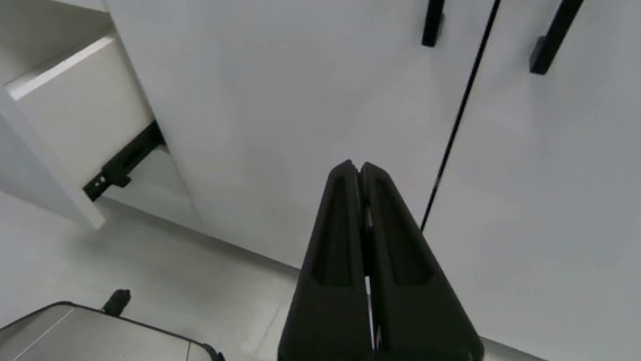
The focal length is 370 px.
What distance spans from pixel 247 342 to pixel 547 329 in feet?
1.654

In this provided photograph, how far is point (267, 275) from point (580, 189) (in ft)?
1.900

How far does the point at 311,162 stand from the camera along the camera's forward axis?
0.477 metres

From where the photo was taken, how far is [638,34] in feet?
0.832

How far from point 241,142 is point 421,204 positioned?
0.823ft

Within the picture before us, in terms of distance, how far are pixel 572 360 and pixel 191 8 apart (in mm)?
763

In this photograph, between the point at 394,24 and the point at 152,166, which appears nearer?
the point at 394,24

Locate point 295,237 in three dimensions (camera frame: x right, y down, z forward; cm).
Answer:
(-4.3, 9.7, 62.8)

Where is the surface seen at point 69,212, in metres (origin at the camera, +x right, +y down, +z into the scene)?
(-0.326, 0.042, 0.485)

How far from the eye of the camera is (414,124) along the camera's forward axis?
0.377m

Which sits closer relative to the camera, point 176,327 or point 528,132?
point 528,132

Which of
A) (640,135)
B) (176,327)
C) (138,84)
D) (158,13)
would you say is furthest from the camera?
(176,327)

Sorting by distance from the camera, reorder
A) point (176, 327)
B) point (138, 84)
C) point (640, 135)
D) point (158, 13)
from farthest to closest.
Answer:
point (176, 327) > point (138, 84) > point (158, 13) > point (640, 135)

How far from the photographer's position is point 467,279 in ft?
1.754

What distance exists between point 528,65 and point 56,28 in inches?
31.36

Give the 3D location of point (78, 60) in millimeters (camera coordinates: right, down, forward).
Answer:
(-283, -140, 438)

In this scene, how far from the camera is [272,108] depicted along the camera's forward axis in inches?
17.12

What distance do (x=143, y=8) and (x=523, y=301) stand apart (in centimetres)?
61.7

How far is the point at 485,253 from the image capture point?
0.480 metres

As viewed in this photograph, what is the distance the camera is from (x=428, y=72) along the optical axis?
1.090ft

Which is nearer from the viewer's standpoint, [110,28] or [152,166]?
[110,28]

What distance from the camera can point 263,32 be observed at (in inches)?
14.43

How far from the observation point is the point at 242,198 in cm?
59.8
